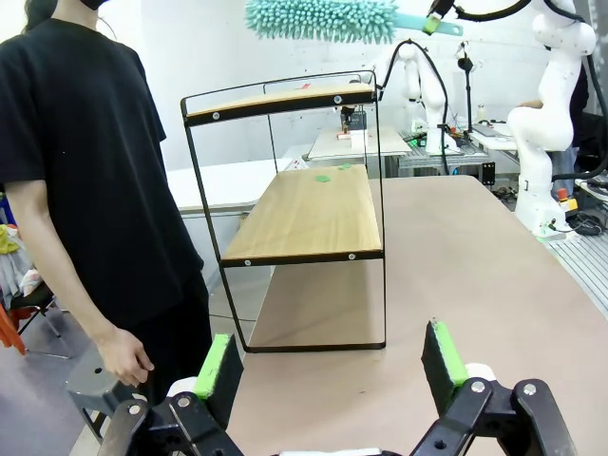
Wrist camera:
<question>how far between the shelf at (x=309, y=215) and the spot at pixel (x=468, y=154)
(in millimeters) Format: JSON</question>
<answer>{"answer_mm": 1708}</answer>
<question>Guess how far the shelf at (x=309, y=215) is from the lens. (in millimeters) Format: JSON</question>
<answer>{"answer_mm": 510}</answer>
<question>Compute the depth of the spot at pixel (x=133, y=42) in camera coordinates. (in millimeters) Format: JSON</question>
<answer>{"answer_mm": 1454}</answer>
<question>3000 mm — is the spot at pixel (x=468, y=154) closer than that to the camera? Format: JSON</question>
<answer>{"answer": true}</answer>
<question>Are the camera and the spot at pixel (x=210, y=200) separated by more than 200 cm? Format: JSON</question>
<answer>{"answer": false}</answer>
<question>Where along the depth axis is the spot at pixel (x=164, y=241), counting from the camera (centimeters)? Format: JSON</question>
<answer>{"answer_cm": 68}</answer>
